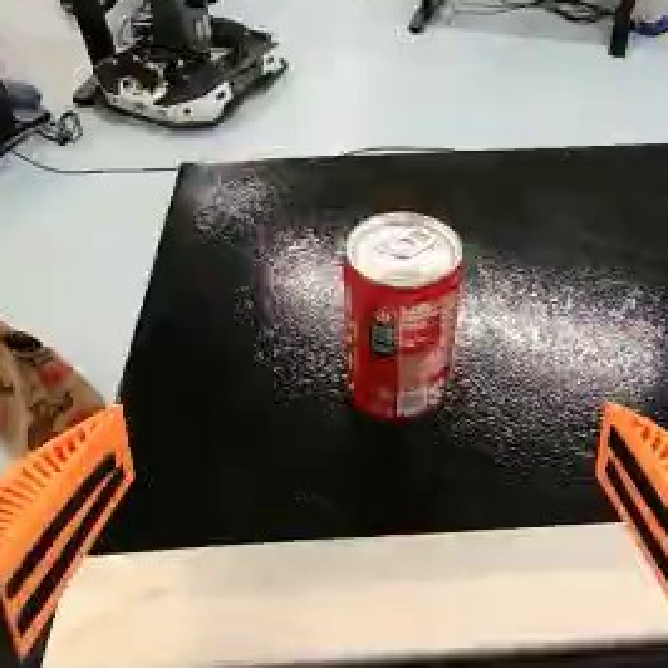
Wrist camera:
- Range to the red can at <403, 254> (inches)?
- 11.1 inches
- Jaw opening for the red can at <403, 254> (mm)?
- 53 millimeters
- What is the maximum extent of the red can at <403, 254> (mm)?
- 112 millimeters
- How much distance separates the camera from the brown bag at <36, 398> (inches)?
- 42.8 inches
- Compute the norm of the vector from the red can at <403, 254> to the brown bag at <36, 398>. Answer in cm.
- 102.9 centimeters
